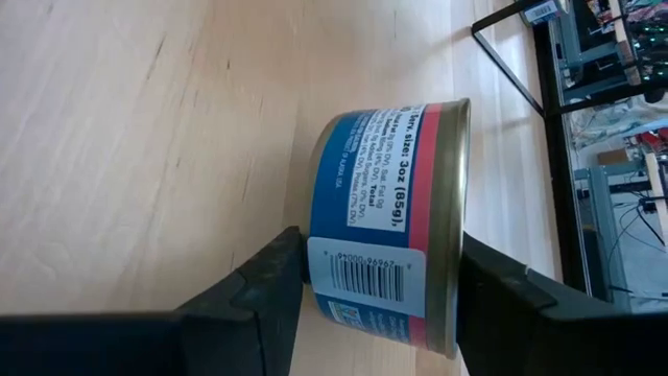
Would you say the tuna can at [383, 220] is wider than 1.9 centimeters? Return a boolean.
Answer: true
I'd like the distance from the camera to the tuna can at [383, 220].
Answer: 8.5 centimeters
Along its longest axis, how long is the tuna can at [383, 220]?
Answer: 6.7 centimeters
